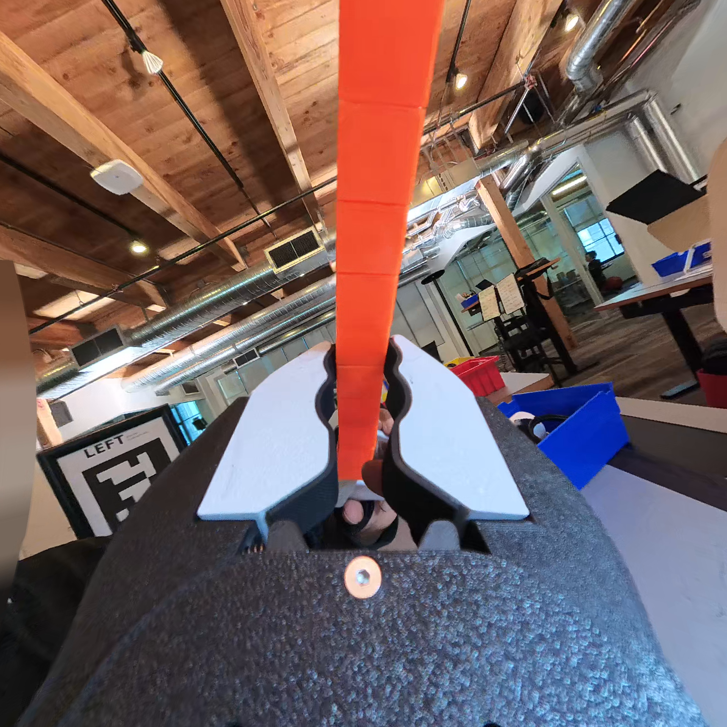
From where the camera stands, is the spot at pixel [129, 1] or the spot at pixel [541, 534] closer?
The spot at pixel [541, 534].

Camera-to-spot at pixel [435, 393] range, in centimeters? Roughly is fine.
Approximately 9 cm.

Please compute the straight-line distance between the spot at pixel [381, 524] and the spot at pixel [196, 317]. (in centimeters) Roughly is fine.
Looks like 436 cm.

